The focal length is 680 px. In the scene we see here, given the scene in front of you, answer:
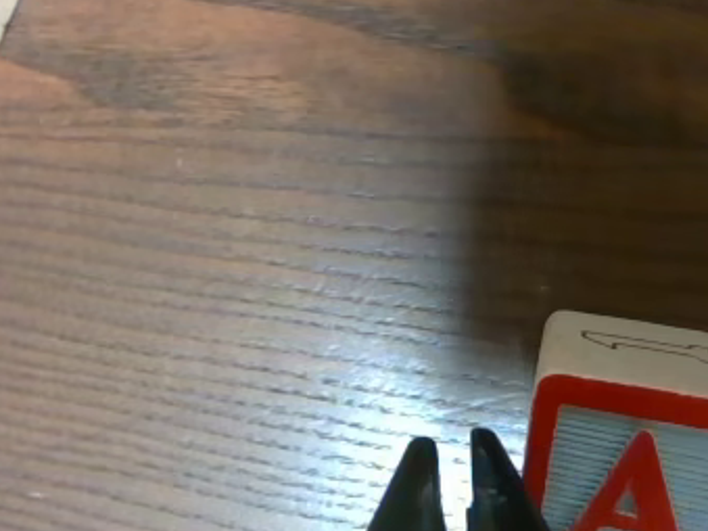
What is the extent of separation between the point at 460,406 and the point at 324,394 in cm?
2.6

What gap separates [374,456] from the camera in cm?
12.8

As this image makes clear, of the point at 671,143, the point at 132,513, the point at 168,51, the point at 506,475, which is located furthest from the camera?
the point at 132,513

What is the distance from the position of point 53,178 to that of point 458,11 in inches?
3.32

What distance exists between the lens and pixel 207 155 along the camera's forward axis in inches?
4.98

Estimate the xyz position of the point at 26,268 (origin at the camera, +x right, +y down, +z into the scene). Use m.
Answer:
(-0.065, 0.000, 0.145)

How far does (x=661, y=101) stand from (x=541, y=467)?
0.192 feet

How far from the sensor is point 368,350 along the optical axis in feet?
0.407

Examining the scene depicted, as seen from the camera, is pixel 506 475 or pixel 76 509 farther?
pixel 76 509

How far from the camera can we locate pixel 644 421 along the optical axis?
0.263ft

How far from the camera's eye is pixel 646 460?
81mm

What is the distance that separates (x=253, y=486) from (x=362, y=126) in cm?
7.3

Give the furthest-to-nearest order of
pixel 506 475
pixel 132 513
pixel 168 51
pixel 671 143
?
pixel 132 513, pixel 168 51, pixel 671 143, pixel 506 475

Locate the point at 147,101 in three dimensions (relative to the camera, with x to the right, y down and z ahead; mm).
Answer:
(-37, -30, 128)

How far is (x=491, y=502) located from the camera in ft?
0.241

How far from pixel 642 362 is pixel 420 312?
4.2 cm

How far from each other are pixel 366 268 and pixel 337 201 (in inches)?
0.51

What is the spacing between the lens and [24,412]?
152 mm

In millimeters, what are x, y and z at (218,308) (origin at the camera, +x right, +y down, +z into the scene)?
(-25, 8, 132)

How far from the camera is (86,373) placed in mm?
145

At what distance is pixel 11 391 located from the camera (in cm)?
15.2

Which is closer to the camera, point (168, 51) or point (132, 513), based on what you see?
point (168, 51)

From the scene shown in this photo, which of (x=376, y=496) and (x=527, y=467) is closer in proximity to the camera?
(x=527, y=467)
